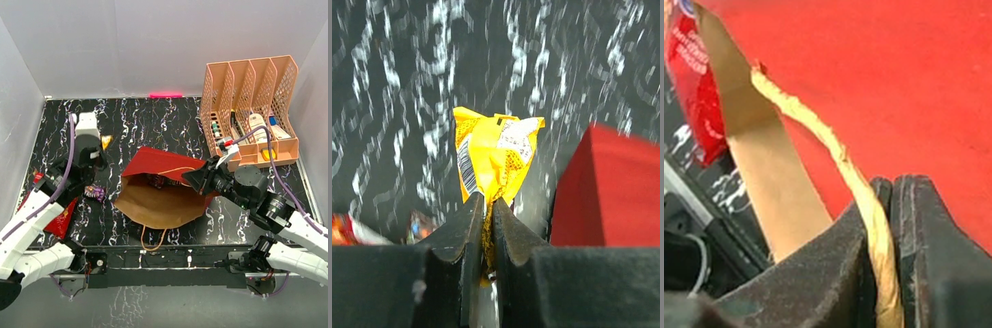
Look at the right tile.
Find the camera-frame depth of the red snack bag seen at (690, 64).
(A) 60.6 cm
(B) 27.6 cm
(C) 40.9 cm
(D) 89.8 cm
A
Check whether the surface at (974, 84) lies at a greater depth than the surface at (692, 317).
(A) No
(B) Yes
B
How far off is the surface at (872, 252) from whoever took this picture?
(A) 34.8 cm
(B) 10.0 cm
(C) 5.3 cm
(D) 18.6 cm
B
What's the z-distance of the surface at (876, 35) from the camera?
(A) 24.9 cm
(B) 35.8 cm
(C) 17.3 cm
A
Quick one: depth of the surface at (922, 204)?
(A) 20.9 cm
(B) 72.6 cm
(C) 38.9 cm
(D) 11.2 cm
D
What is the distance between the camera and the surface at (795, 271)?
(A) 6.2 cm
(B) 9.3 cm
B
